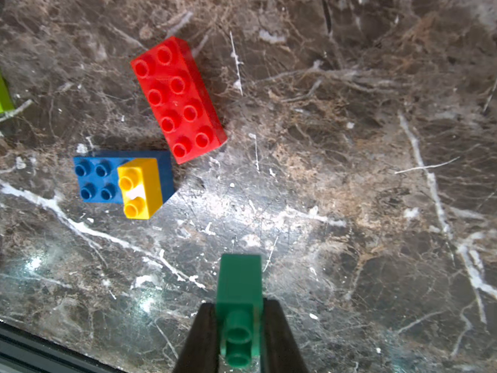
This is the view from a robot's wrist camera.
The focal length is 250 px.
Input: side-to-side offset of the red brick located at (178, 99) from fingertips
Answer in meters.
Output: Left: 0.038 meters.
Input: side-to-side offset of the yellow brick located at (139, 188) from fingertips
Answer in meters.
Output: Left: 0.061 meters.
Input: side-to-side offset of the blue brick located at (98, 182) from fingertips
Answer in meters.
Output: Left: 0.102 meters.
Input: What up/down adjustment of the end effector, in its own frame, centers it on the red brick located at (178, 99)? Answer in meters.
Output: Up: 0.055 meters.
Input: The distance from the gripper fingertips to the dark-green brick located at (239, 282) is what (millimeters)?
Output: 15 millimeters.
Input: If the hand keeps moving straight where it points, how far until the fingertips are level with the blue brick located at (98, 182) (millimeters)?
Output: 94 millimeters.
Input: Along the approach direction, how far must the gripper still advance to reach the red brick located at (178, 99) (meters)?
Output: 0.092 meters.
